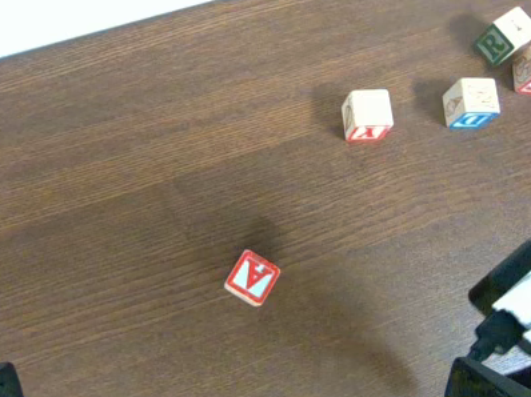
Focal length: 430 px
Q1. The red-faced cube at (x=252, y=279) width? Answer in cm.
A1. Somewhere near 2.9 centimeters.

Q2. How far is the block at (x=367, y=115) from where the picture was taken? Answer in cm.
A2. Maybe 34.3 centimeters.

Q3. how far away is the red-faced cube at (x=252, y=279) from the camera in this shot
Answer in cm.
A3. Depth: 30.9 centimeters.

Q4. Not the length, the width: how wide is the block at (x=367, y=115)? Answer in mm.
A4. I'd say 37 millimeters.

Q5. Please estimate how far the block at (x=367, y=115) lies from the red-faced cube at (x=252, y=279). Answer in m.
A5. They're about 0.160 meters apart.

